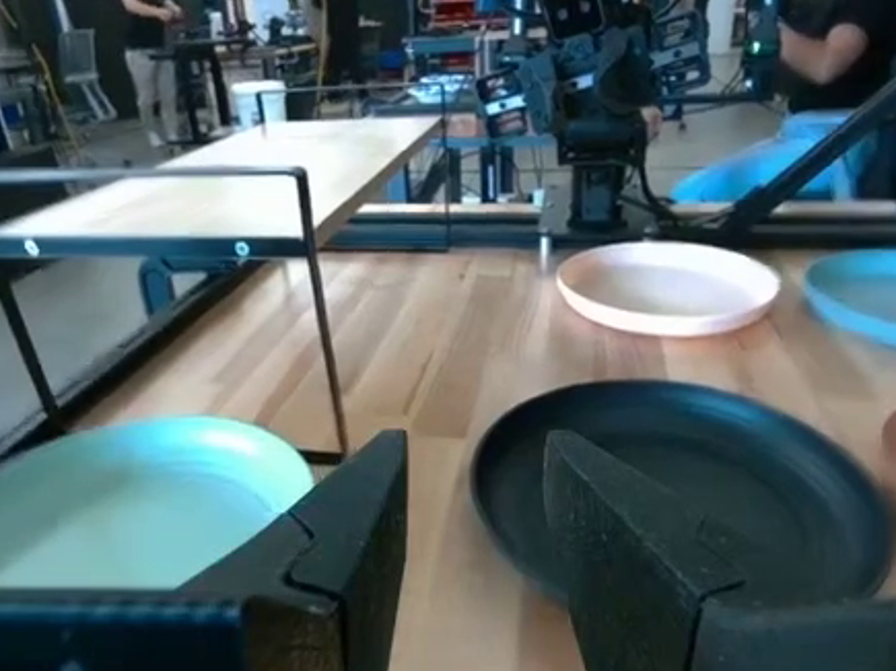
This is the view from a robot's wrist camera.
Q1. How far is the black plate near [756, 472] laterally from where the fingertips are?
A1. 17.2 centimeters right

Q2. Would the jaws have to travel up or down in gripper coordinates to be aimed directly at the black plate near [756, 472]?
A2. down

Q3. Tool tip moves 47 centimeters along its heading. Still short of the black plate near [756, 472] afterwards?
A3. no

